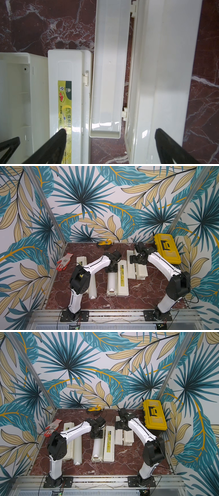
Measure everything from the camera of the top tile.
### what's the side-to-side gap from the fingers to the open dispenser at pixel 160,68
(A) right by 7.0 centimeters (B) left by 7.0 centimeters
A

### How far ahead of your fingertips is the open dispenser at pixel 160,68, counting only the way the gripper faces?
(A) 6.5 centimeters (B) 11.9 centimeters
A

